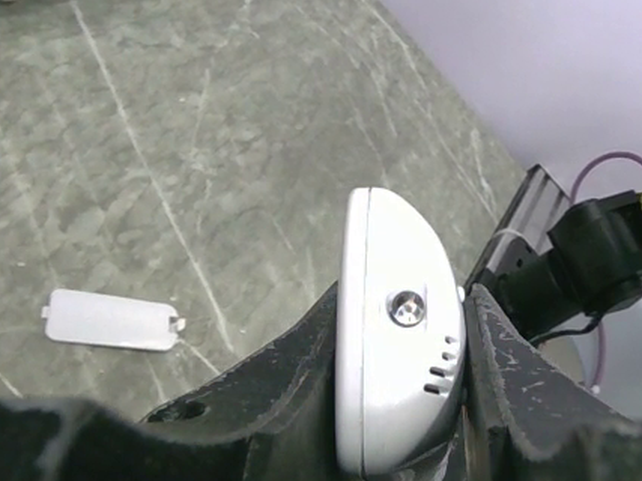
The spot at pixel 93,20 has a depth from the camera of 458 millimetres.
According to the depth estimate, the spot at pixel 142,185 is 409 millimetres from the camera.
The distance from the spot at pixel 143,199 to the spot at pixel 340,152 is 195 millimetres.
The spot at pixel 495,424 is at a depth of 73 millimetres.
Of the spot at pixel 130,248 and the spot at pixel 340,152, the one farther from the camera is the spot at pixel 340,152.
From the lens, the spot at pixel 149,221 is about 399 millimetres away.
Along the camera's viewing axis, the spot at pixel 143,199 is 404 millimetres out.
